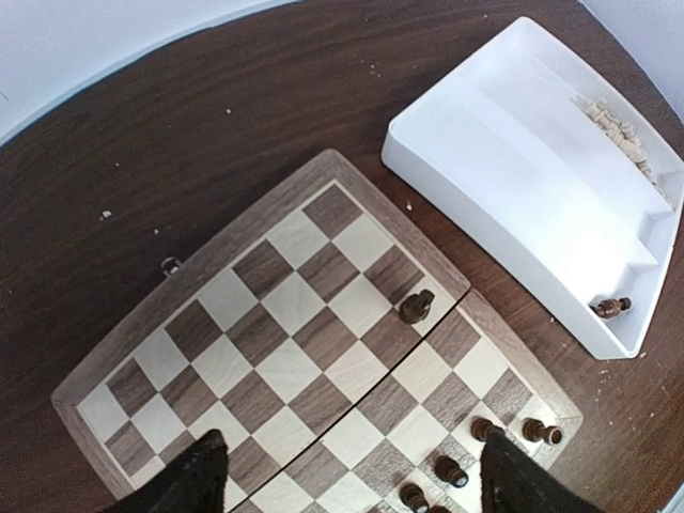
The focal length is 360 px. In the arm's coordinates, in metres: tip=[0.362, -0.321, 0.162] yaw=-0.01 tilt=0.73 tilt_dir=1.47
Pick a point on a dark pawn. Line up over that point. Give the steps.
Dark pawn: at (447, 469)
Where the gripper would land: (337, 412)
Offset right in the picture ≈ 0.068 m
Offset up in the picture ≈ -0.038 m
Picture right, in the arm's axes = (cos(yaw), sin(yaw)) = (cos(-0.01), sin(-0.01)) = (1.000, -0.010)
Picture up, in the arm's axes = (-sin(yaw), cos(yaw)) = (0.010, 1.000)
Move = offset right × picture right + offset up × picture up = 0.068 × (1.000, -0.010) + (-0.038) × (0.010, 1.000) = (0.068, -0.039) m
Goal = tip + move = (0.362, -0.321) + (0.068, -0.039) = (0.430, -0.360) m
Distance to move = √(0.068² + (-0.039)²) = 0.078 m
Already lined up (within 0.02 m)? 0.078 ≥ 0.02, so no
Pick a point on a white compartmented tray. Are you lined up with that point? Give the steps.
White compartmented tray: at (499, 144)
Where the gripper would land: (337, 412)
Offset right in the picture ≈ 0.144 m
Offset up in the picture ≈ 0.221 m
Picture right, in the arm's axes = (cos(yaw), sin(yaw)) = (cos(-0.01), sin(-0.01)) = (1.000, -0.010)
Picture up, in the arm's axes = (-sin(yaw), cos(yaw)) = (0.010, 1.000)
Move = offset right × picture right + offset up × picture up = 0.144 × (1.000, -0.010) + 0.221 × (0.010, 1.000) = (0.146, 0.220) m
Goal = tip + move = (0.362, -0.321) + (0.146, 0.220) = (0.508, -0.101) m
Distance to move = √(0.146² + 0.220²) = 0.264 m
Lined up (within 0.02 m)? 0.264 ≥ 0.02, so no
